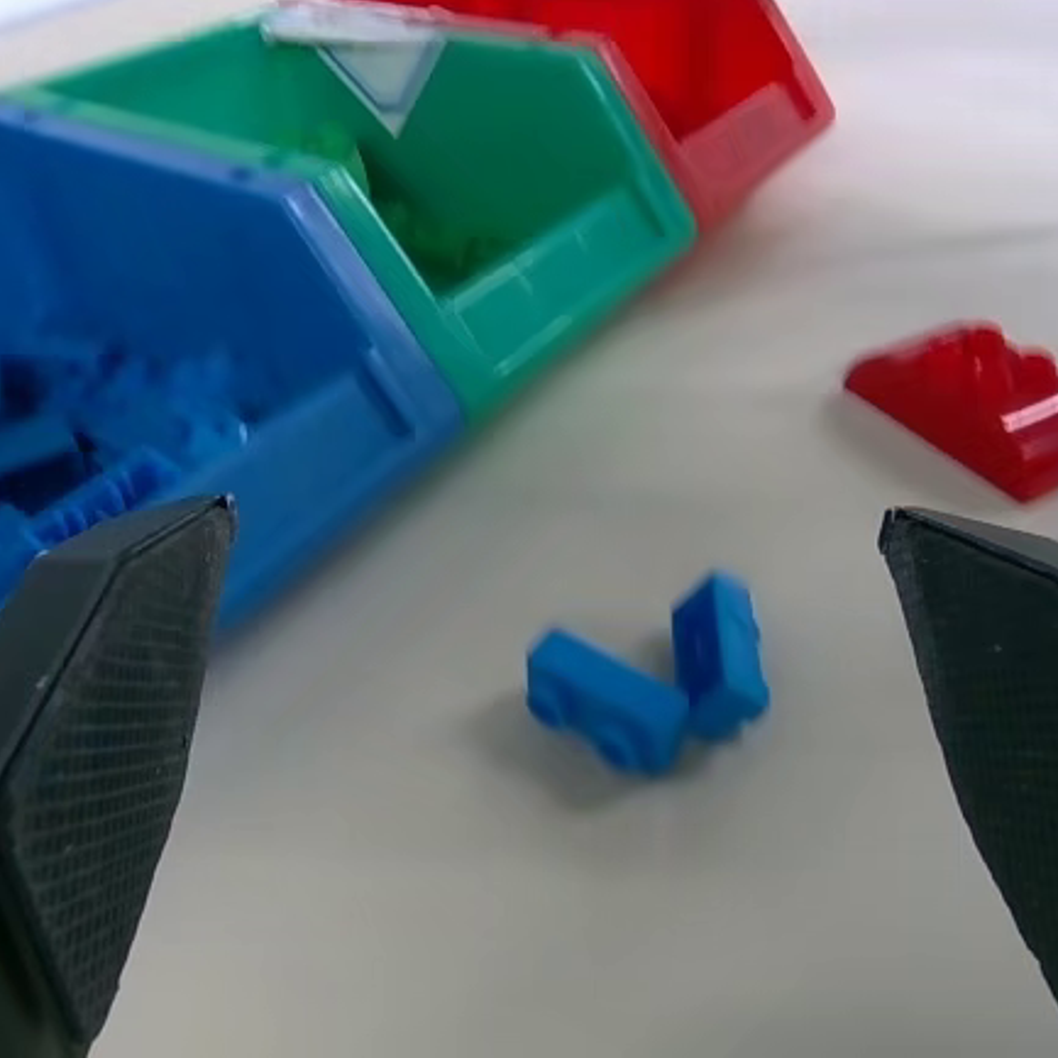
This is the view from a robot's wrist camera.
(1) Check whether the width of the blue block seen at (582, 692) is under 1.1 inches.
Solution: Yep.
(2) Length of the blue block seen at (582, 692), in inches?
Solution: 1.3
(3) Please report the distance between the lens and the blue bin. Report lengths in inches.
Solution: 11.2
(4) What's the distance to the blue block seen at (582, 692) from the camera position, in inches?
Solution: 7.2
